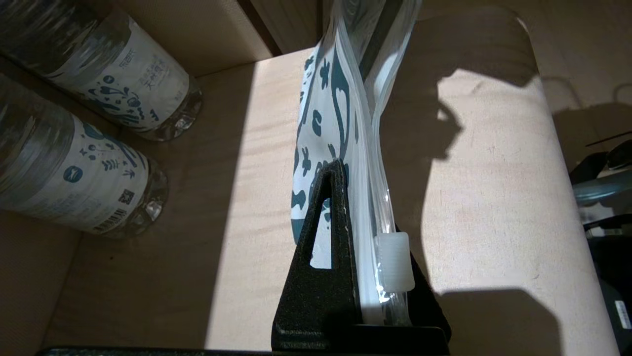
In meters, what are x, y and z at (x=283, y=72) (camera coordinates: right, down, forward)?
(-0.029, -0.091, 0.269)

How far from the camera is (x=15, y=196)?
0.574ft

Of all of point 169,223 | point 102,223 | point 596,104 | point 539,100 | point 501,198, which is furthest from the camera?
point 596,104

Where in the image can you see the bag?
(323, 123)

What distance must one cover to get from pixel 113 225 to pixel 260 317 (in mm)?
127

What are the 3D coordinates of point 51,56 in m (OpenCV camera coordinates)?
(-0.162, -0.076, 0.194)

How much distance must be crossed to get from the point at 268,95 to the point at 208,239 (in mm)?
122

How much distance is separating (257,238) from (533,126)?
0.179 meters

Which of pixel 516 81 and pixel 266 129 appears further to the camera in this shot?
pixel 266 129

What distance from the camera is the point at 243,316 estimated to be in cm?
19.3

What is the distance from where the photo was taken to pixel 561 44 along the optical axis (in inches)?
38.36

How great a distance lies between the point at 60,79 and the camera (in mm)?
208

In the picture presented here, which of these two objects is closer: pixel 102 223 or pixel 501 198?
pixel 501 198

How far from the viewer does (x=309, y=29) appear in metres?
1.250

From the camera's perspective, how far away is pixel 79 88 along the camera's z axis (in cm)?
21.7

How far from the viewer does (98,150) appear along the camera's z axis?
0.670 ft

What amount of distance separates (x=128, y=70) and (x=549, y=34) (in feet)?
3.987

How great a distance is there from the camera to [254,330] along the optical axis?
18.7cm

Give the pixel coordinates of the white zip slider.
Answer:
(393, 261)
